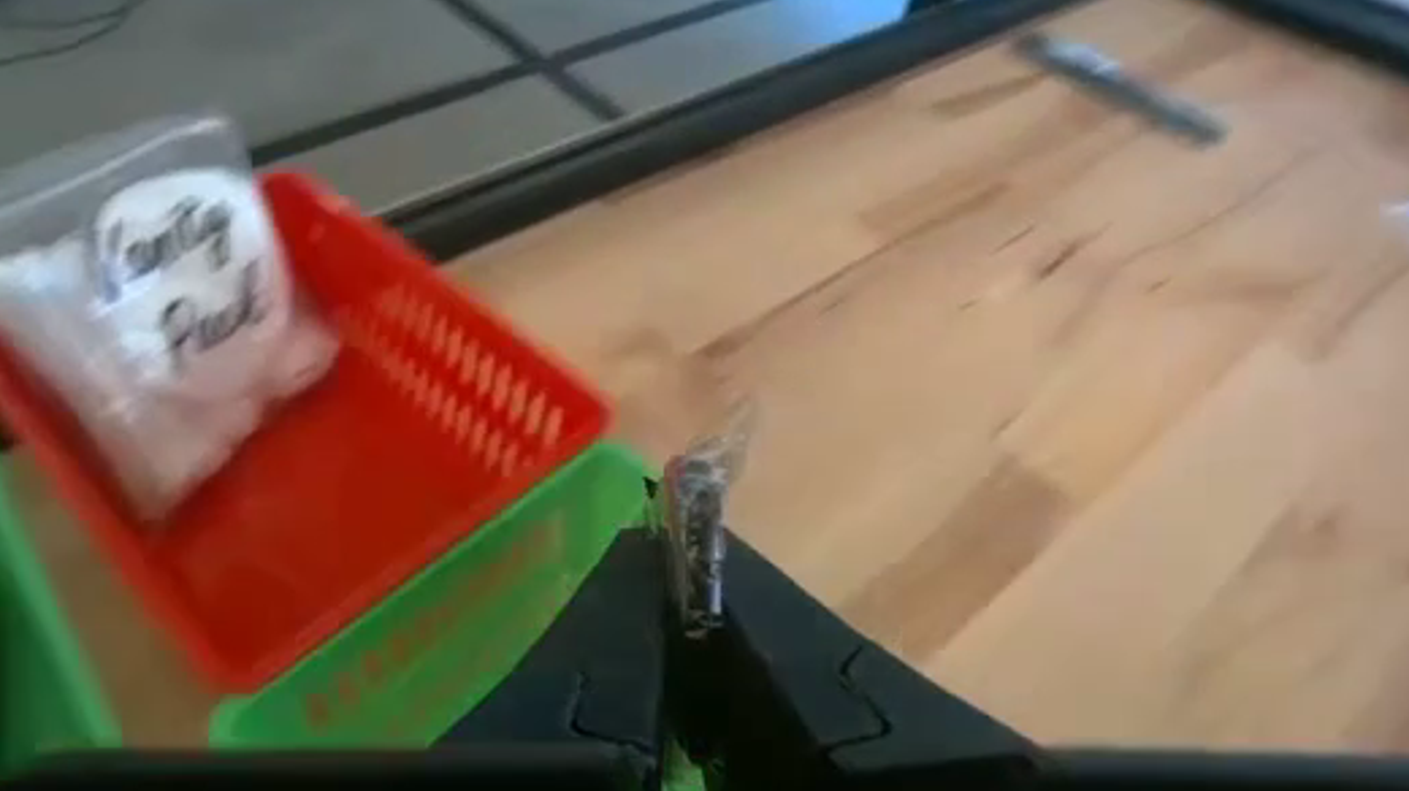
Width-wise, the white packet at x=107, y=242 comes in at 0.081 meters.
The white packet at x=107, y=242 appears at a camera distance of 0.228 meters.
